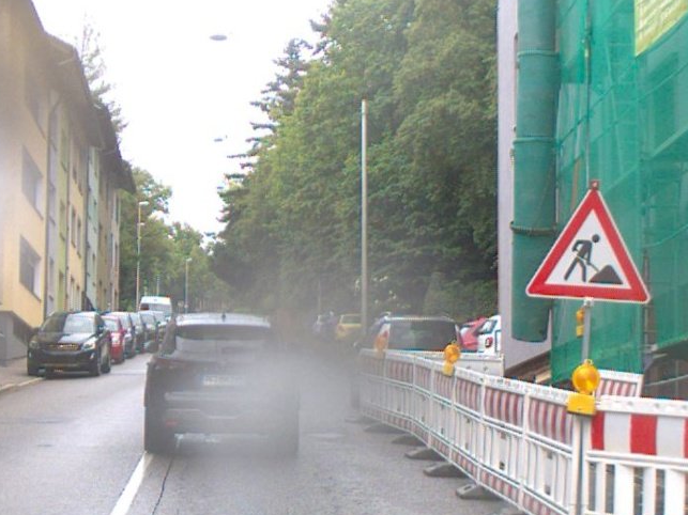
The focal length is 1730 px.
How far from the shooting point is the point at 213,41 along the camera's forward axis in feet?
155

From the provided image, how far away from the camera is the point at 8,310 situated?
52.0 metres

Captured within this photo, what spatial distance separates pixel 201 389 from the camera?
63.1ft

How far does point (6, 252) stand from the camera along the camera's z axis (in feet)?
171

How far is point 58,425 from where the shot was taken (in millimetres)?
24475

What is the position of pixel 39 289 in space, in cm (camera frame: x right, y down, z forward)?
(-1063, 103, 5966)

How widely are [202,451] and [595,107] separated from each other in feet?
21.0

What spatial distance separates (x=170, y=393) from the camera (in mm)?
19131

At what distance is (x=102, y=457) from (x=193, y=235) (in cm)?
259

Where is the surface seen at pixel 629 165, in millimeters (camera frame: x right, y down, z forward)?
(3203, -985, 19727)

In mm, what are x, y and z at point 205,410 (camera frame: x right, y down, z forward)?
(-1544, 1624, 19148)

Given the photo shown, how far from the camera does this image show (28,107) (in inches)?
2166

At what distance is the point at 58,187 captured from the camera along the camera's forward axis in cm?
6529

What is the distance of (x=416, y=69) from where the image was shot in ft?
246
